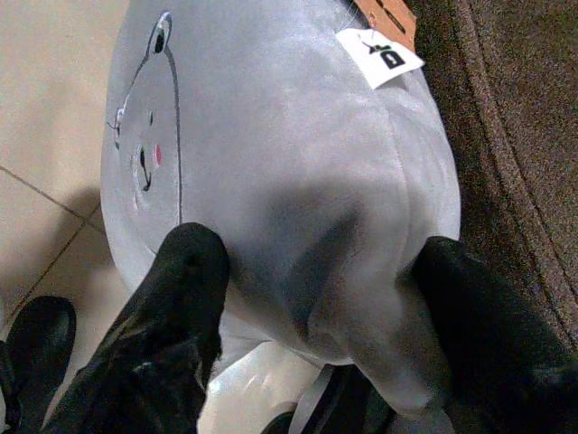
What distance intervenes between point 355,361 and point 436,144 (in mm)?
64

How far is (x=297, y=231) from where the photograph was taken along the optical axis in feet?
0.27

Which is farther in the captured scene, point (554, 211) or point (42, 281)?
point (42, 281)

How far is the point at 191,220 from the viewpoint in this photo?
0.371ft

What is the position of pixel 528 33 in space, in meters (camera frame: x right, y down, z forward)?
(0.095, -0.071, 0.145)

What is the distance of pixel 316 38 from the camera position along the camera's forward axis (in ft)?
0.32

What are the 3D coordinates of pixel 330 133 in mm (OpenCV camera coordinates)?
(9, -18, 83)

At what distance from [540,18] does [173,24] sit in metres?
0.14

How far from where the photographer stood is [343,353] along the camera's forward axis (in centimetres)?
8.2

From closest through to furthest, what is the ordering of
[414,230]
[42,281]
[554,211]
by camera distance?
[414,230]
[554,211]
[42,281]

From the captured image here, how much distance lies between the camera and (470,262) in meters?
0.08

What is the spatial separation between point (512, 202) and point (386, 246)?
9.0 cm

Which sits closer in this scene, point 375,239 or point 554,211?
point 375,239

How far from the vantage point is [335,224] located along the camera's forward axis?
0.08 meters

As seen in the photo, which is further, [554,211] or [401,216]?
[554,211]

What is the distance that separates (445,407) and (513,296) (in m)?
0.03

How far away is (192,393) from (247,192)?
4.5 centimetres

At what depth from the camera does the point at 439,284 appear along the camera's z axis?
8.2 cm

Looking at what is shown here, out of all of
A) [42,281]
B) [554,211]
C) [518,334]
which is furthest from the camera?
[42,281]

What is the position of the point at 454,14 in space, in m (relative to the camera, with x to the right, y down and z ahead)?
(0.068, -0.082, 0.150)

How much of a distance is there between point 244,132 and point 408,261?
0.05 metres

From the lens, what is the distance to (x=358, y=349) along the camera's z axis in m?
0.08

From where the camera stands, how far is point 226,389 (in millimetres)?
544
